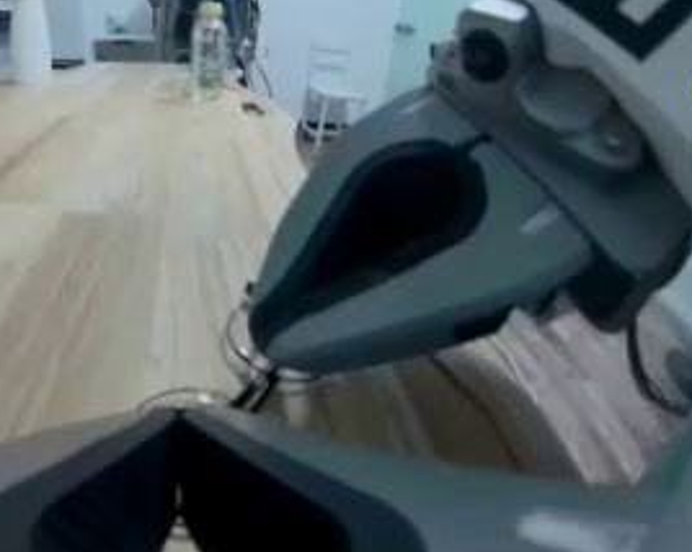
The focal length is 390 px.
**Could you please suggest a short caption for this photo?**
Robot grippers over a wooden table

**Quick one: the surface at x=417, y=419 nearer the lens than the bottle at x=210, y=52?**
Yep

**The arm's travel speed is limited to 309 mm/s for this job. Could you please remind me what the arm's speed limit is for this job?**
The arm's travel speed is limited to 309 mm/s.

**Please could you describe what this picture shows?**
Two grey gripper parts meet around a thin object above a light wooden table, with a clear bottle and a white chair in the background.

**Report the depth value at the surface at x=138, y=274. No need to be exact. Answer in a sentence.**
I'd estimate 196 mm.

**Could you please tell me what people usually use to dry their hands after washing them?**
A towel

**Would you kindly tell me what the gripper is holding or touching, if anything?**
It seems to be at a thin, dark-handled object with wire-like or clear rounded loops, possibly a pair of glasses.

